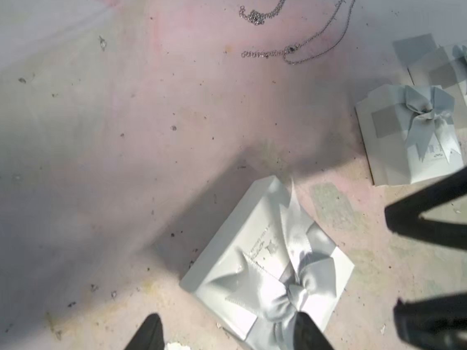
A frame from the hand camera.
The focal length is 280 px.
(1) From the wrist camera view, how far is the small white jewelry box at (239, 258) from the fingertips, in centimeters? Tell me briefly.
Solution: The small white jewelry box at (239, 258) is located 4.3 centimeters from the end effector's fingertips.
